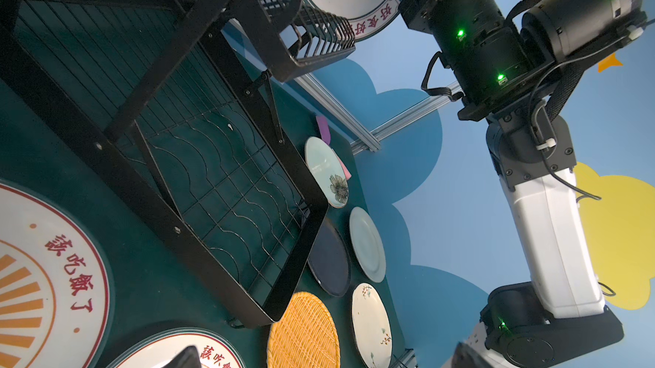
In its own frame, the gripper should go toward the black dish rack seen at (107, 46) by 263mm to the left and 121mm up.
Relative to the end effector, the lettered plate seen at (43, 287) falls on the left.
In the pointing direction, the distance still to close between the jaws and the lettered plate seen at (43, 287) is 102mm.
From the end effector fingertips to the orange woven plate seen at (303, 344) it is 363mm.
In the pointing direction, the distance still to close between the jaws and the black dish rack seen at (107, 46) is 302mm.
